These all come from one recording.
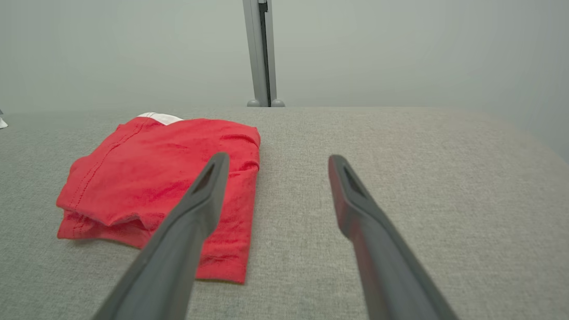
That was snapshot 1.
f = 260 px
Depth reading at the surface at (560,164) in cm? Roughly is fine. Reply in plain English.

Close to 28 centimeters.

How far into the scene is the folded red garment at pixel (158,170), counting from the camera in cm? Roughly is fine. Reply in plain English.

Roughly 21 centimeters from the viewpoint.

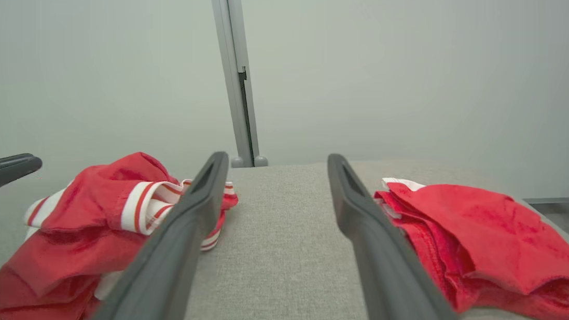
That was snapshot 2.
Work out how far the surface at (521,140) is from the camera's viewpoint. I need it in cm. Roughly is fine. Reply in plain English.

Close to 67 centimeters.

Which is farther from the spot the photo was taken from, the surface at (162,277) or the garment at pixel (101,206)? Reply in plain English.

Probably the garment at pixel (101,206).

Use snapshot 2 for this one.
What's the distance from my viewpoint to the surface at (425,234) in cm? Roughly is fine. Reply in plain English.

I'd estimate 22 centimeters.

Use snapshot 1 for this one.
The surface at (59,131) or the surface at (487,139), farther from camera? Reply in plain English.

The surface at (59,131) is more distant.

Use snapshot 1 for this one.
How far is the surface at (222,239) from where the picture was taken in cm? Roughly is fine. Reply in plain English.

Its depth is about 19 centimeters.

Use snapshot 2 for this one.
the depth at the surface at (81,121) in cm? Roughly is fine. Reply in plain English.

71 centimeters from the camera.

